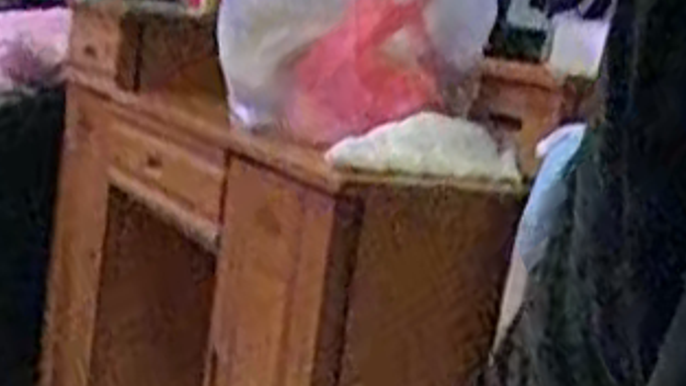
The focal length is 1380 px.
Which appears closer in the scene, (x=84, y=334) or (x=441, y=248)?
(x=441, y=248)

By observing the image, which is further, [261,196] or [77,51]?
[77,51]

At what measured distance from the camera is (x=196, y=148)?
167.7cm

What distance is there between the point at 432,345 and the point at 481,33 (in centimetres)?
33.4

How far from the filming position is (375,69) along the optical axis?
4.354 feet

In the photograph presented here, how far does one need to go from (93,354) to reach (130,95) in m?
0.344

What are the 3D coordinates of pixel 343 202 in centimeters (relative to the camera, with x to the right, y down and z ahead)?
(0.0, 0.9, 120.6)

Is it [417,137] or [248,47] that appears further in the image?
[248,47]

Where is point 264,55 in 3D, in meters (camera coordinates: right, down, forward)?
(-0.080, -0.138, 1.400)

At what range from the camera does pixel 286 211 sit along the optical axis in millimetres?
1322

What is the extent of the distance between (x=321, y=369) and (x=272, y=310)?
0.132 metres

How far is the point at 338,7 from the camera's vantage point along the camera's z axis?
1390 millimetres

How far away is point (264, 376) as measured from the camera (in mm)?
1359

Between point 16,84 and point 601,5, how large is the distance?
94.3 centimetres

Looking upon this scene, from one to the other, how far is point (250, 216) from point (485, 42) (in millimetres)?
305

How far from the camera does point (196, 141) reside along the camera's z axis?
167.8 cm

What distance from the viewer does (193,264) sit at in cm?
178.4

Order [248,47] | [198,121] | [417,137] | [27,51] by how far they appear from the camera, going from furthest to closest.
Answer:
1. [27,51]
2. [198,121]
3. [248,47]
4. [417,137]

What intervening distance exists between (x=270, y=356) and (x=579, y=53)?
42.4cm

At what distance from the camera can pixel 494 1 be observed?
1429 millimetres

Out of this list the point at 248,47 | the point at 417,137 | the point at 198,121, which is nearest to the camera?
the point at 417,137

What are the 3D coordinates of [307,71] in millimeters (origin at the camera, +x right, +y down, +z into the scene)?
(-34, -119, 1361)

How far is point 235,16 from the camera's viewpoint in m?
1.405
